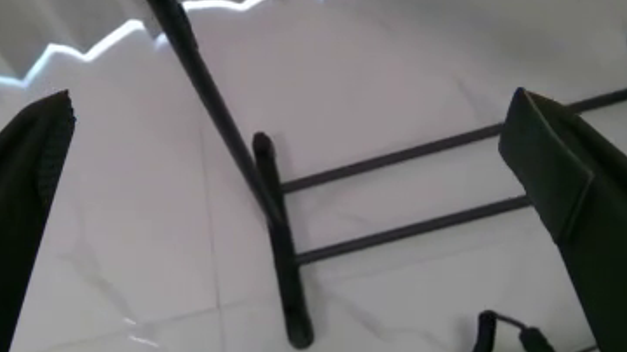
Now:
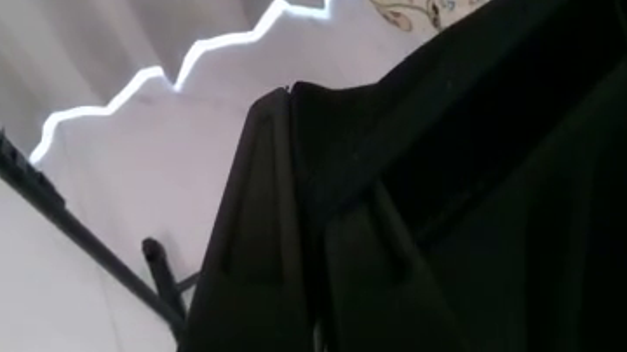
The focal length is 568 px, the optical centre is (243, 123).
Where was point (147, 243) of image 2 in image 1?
[258, 137]
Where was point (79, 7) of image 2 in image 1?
out of view
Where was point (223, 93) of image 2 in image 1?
[371, 6]
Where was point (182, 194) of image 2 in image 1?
[304, 102]
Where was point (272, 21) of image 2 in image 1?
out of view
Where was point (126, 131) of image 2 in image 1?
[258, 30]
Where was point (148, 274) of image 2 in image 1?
[257, 168]
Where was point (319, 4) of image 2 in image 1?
out of view
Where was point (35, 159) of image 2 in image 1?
[160, 41]
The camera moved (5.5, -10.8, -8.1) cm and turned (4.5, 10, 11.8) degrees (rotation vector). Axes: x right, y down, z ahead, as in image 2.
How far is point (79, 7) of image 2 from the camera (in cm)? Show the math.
Same point in image 1: out of view, so can't triangulate
Depth ≈ 119.8 cm
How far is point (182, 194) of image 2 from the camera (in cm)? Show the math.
Same point in image 1: (304, 102)
Lens distortion: small
Corrected for the turn = (304, 102) rotated by (-4.5, -10, -11.8) degrees = (204, 145)
Disparity in y = 145 - 194 = -49 px
Pixels from centre = 145 - 123 = 22 px
Depth = (focal length · move down - pixels from centre · move ahead) / disparity = (568 · (-10.8) - 22 · (-8.1)) / (-49) = (-6134.4 - (-178.2)) / (-49) = -5956.2 / (-49) = 121.6 cm
